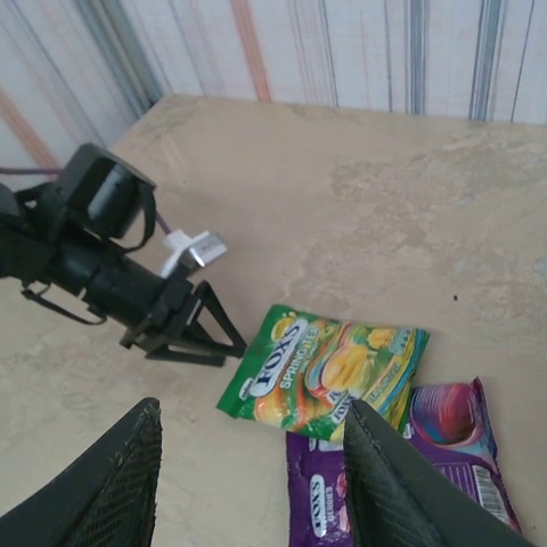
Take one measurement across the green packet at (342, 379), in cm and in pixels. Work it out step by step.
True size ≈ 16.2 cm
Edges: (241, 361), (409, 391)
Size in pixels = √((409 − 241)² + (391 − 361)²) = 171 px
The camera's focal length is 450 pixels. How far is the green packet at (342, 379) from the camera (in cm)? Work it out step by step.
Distance = focal length × true size ÷ size in pixels = 450 × 16.2 ÷ 171 = 42.6 cm
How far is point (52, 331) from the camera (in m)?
0.578
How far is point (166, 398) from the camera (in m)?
0.468
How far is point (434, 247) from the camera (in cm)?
49.1
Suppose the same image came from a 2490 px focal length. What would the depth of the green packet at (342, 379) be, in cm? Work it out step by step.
Distance = focal length × true size ÷ size in pixels = 2490 × 16.2 ÷ 171 = 235.9 cm
